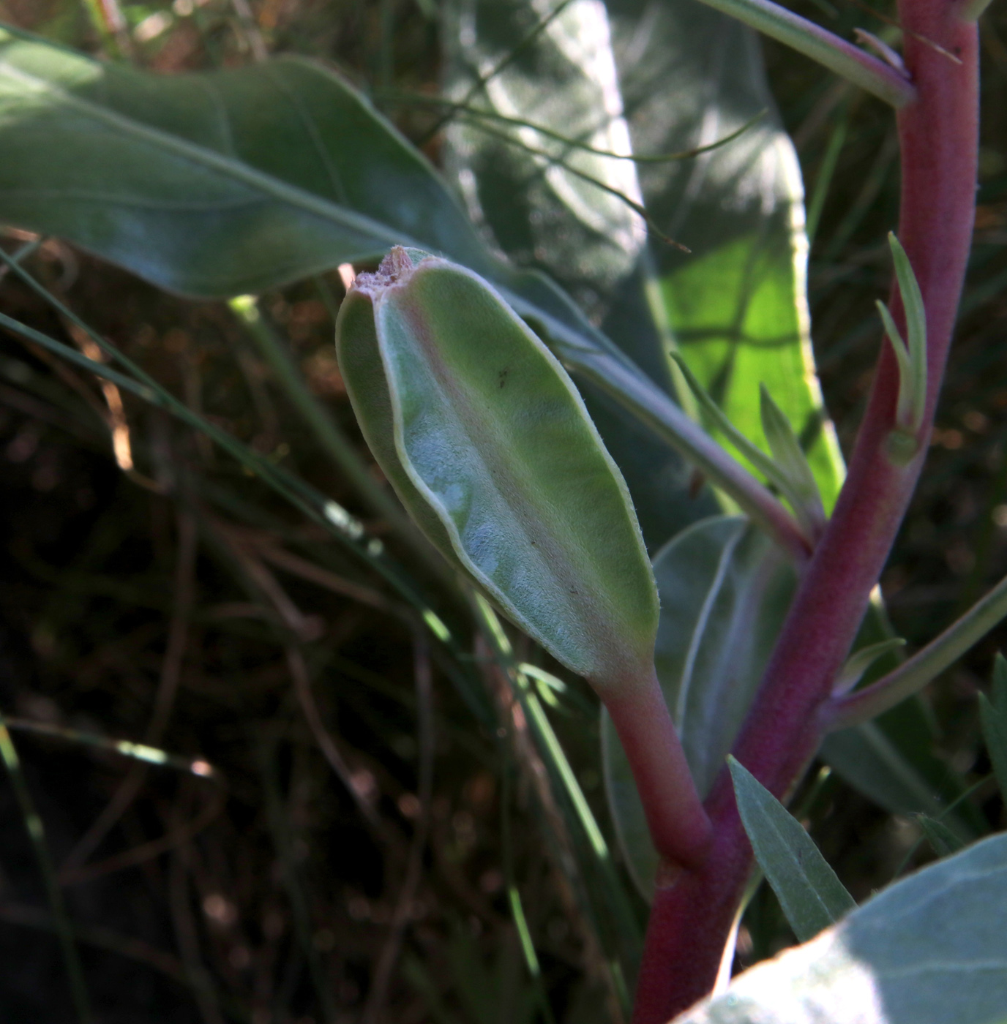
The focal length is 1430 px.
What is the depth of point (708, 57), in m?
0.206
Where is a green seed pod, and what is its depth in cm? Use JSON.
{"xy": [499, 460], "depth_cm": 11.6}
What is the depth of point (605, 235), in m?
0.203
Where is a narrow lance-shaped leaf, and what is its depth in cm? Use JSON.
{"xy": [702, 660], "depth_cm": 15.7}
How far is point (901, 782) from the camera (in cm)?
18.3
